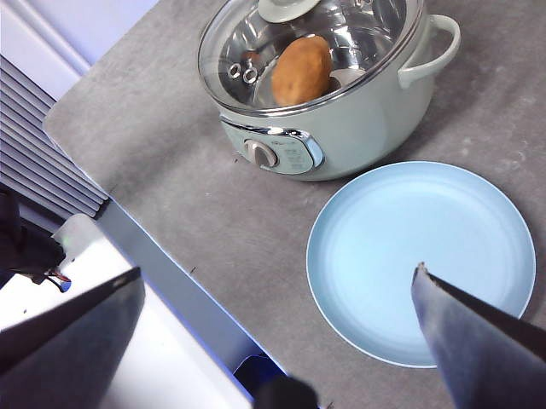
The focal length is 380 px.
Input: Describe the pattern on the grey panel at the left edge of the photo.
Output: It has a series of parallel ridges or slats.
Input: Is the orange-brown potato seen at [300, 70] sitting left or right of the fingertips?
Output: right
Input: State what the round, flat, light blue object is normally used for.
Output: It is normally used for serving or holding food.
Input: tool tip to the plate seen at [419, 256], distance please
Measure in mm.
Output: It's 278 mm.
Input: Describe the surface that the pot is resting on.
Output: a mottled grey-brown tabletop
